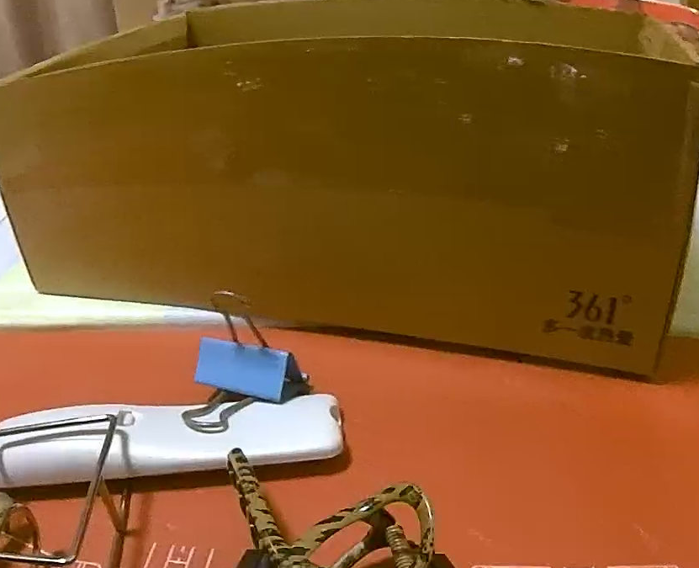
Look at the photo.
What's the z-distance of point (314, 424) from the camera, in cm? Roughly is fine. Approximately 22 centimetres.
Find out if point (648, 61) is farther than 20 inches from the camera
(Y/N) N
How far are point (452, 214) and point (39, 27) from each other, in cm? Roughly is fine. 165 centimetres or so.
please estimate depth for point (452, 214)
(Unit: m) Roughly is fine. Approximately 0.24 metres.
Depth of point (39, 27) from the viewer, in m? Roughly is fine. It's roughly 1.46 metres from the lens.
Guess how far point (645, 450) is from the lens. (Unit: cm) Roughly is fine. Its depth is about 21 centimetres.
